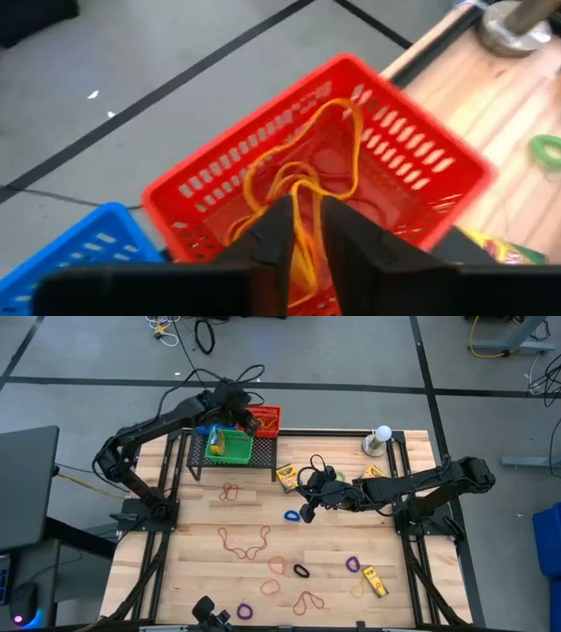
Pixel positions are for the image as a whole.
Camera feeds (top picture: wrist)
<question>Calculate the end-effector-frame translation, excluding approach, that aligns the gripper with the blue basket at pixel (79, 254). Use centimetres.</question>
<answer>Translate 11.2 cm to the left and 3.7 cm down.</answer>
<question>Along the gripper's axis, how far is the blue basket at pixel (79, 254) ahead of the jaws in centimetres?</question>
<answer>Approximately 2.0 cm.</answer>
